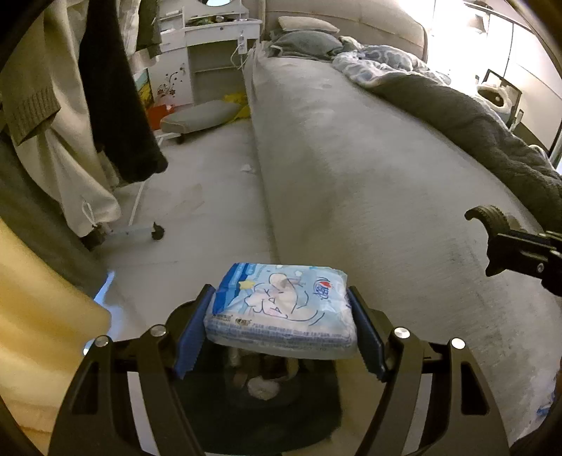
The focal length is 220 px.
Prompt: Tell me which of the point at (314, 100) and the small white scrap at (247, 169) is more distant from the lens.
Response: The small white scrap at (247, 169).

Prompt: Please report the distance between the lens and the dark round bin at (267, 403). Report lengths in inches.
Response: 14.6 in.

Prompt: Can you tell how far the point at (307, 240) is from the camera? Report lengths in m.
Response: 0.286 m.

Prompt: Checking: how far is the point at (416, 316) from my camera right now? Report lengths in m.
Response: 0.132 m.

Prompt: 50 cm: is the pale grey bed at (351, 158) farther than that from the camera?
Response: No.

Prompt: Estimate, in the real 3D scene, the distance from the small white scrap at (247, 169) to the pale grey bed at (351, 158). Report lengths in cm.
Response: 69.7 cm.

